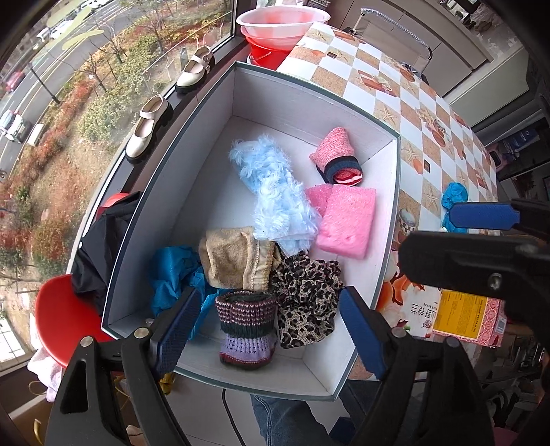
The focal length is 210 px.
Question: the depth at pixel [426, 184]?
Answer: Roughly 31.0 cm.

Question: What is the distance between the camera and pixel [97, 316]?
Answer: Somewhere near 33.1 cm.

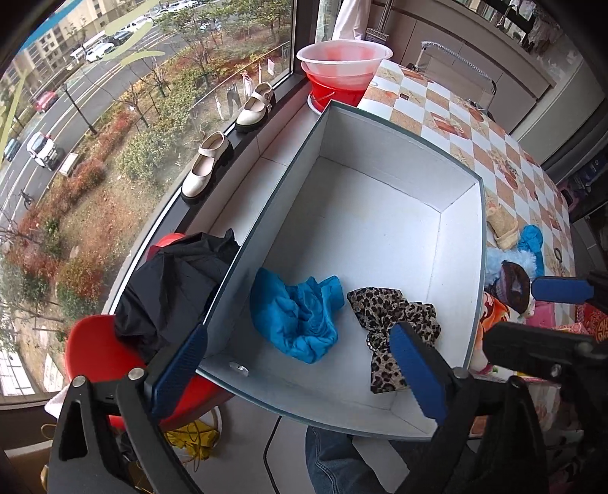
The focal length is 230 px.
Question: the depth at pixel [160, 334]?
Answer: Roughly 36.9 cm.

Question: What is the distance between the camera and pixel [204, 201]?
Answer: Somewhere near 70.9 cm.

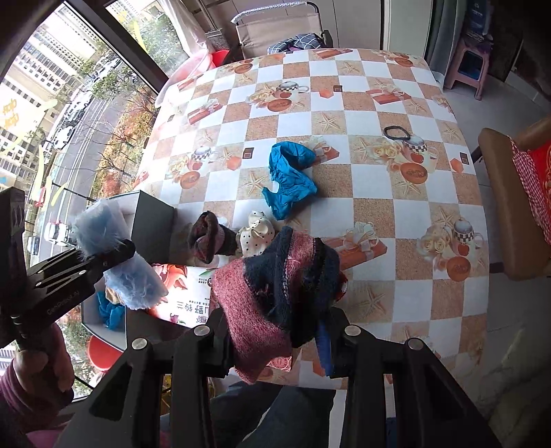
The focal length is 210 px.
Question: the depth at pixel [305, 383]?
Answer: Roughly 26.5 cm.

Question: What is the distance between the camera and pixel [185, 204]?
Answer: Somewhere near 39.1 cm.

